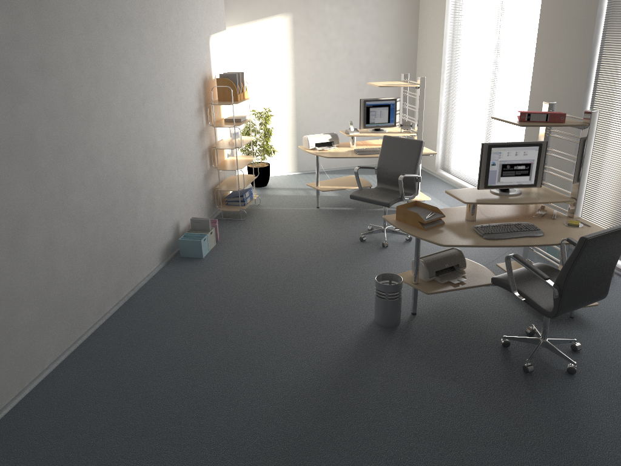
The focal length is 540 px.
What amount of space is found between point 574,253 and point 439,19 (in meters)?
5.37

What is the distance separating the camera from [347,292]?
472cm

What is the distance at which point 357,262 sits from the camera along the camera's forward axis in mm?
5292

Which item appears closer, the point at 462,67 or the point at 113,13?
the point at 113,13

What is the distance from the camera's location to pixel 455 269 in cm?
441

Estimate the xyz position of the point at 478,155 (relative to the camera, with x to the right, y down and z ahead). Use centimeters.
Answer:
(221, -103, 710)

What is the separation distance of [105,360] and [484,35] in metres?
5.67

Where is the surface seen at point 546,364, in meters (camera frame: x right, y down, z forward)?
(1.61, 0.90, 3.68)

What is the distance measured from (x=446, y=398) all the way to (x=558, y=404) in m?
0.67

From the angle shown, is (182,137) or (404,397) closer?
(404,397)

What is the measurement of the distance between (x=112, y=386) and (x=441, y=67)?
6140 mm

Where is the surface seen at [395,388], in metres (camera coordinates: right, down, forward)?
(0.55, 1.00, 3.47)

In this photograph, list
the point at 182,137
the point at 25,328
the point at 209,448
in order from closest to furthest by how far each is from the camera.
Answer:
the point at 209,448 < the point at 25,328 < the point at 182,137

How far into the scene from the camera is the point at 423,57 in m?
8.09

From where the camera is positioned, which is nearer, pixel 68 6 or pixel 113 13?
pixel 68 6

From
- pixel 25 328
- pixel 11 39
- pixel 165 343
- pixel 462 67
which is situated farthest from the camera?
pixel 462 67

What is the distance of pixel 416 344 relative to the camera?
393 cm

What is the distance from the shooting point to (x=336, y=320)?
4.28 metres

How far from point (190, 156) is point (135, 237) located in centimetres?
138

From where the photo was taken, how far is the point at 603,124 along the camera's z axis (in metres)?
5.01

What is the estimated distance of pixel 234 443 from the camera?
3.05m

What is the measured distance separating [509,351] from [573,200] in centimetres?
129

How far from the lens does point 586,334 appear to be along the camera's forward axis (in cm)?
401
